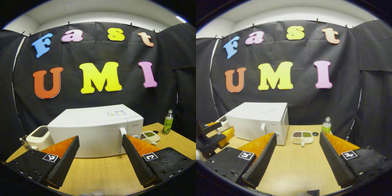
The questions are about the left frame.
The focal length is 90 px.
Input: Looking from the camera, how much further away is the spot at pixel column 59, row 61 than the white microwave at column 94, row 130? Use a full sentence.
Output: Subtracting the depth of the white microwave at column 94, row 130 from that of the spot at pixel column 59, row 61 gives 35.3 centimetres.
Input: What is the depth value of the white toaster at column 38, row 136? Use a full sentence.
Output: The camera is separated from the white toaster at column 38, row 136 by 34.2 centimetres.
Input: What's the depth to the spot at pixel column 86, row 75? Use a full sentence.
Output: The scene depth at the spot at pixel column 86, row 75 is 71.0 centimetres.
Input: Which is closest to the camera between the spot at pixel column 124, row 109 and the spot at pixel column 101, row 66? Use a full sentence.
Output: Comparing the spot at pixel column 124, row 109 and the spot at pixel column 101, row 66, the smaller distance from the camera belongs to the spot at pixel column 124, row 109.
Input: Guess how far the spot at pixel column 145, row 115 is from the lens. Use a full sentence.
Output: Judging by eye, the spot at pixel column 145, row 115 is 75.3 centimetres from the camera.
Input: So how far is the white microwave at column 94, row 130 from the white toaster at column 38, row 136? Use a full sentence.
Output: Going straight from the white microwave at column 94, row 130 to the white toaster at column 38, row 136 covers 31.7 centimetres.
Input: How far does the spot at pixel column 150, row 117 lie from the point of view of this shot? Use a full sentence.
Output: The distance between the lens and the spot at pixel column 150, row 117 is 75.8 centimetres.
